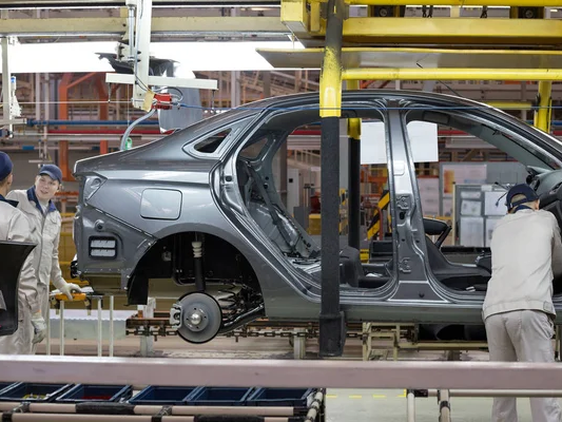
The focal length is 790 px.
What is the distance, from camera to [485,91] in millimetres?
16670

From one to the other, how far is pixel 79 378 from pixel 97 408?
4.34 ft

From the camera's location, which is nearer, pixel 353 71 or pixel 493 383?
pixel 493 383

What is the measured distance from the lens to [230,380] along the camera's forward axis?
203 centimetres

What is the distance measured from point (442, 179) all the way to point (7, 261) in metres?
9.38

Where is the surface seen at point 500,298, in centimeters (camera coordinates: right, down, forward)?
(122, 48, 437)

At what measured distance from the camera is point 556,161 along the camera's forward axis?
4.58m

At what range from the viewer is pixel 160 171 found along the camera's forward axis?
473 cm

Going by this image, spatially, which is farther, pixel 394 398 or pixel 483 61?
pixel 394 398

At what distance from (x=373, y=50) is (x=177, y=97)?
6.18ft

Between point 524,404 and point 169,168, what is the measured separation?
3.45 m

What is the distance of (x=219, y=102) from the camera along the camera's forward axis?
18.6 m

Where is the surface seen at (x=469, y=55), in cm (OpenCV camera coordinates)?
(112, -93, 468)

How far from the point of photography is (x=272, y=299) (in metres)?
4.63

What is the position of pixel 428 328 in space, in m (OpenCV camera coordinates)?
(1.19, 0.95, 6.32)

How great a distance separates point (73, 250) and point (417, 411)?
7.02m

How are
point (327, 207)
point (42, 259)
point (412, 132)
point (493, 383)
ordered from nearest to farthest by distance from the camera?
point (493, 383)
point (327, 207)
point (42, 259)
point (412, 132)

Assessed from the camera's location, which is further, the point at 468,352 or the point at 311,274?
the point at 468,352

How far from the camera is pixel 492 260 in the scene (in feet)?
15.0

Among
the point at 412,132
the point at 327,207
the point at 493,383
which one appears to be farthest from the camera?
the point at 412,132

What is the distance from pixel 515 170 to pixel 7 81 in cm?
869

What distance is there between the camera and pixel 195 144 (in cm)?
482

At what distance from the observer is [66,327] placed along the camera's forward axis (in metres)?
8.32
